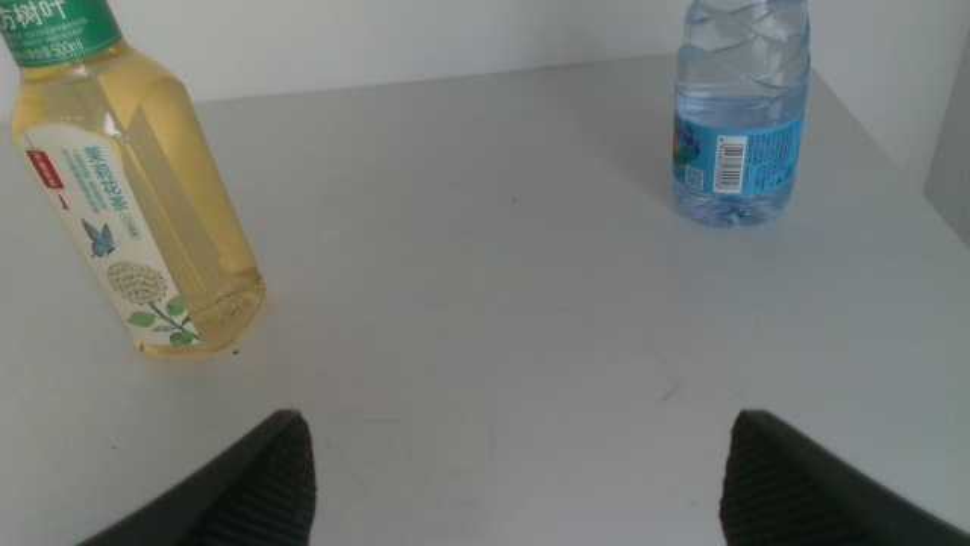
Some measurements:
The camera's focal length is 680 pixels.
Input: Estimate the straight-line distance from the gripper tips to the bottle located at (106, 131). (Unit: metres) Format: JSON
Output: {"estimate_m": 0.236}
